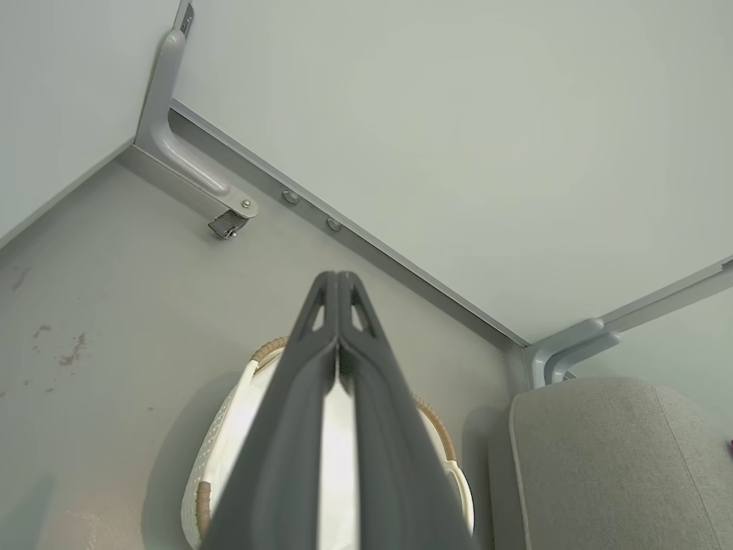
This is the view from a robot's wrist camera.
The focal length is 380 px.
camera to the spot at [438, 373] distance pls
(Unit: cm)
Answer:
76.9 centimeters.
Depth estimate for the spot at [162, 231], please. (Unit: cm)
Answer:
53.6 centimeters.
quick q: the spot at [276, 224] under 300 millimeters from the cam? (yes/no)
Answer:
No.
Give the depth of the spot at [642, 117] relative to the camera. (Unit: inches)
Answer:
20.9 inches.
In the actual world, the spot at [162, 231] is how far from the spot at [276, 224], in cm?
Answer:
21.7 centimeters.
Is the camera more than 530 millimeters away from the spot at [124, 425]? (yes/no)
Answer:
No.
